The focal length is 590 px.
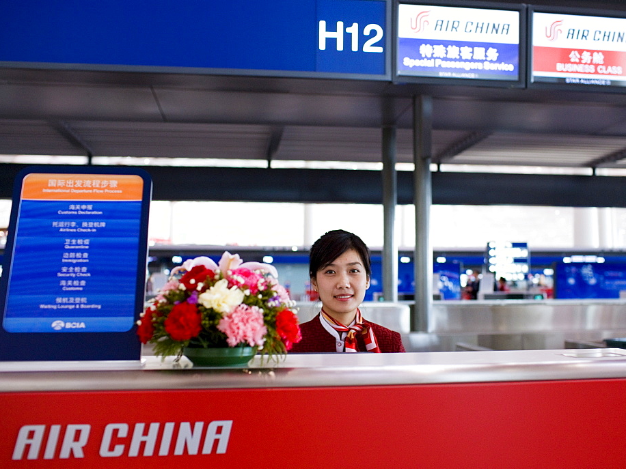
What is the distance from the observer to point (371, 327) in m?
2.47

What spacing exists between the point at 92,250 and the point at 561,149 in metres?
8.97

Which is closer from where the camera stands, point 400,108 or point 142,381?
point 142,381

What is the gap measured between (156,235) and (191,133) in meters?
19.9

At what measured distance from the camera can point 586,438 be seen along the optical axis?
5.67 ft

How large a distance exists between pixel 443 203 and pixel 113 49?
20.8ft

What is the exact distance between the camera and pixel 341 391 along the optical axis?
1607 millimetres

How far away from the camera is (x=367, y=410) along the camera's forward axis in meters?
1.62

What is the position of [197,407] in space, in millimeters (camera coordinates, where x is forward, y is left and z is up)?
(1543, 303, -453)

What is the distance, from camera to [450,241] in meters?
28.0

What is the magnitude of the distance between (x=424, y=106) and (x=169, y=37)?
2441 millimetres

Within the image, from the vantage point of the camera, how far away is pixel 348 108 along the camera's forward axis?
594cm

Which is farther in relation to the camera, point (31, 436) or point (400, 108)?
point (400, 108)

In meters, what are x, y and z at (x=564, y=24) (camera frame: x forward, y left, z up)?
(5.11, -2.15, 1.80)

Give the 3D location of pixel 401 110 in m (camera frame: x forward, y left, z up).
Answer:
(6.16, -0.92, 1.28)

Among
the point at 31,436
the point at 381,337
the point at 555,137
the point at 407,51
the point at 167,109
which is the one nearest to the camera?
the point at 31,436

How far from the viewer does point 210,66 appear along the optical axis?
4484 mm

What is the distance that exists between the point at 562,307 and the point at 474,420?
6.00 metres

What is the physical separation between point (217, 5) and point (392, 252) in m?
3.91

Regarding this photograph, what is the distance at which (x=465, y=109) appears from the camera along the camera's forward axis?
6.06 meters

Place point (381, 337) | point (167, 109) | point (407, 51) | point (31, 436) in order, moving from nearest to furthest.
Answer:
point (31, 436), point (381, 337), point (407, 51), point (167, 109)

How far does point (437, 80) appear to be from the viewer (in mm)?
4852

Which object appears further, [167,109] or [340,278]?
[167,109]
